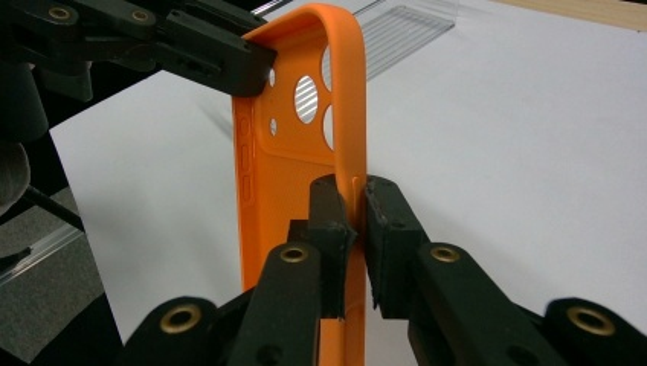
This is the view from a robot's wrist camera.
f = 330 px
**Which is the more faraway one, the point at x=45, y=317 or the point at x=469, y=220? Answer in a sentence.**
The point at x=45, y=317, it's more distant.

**Does this frame include the case?**
yes

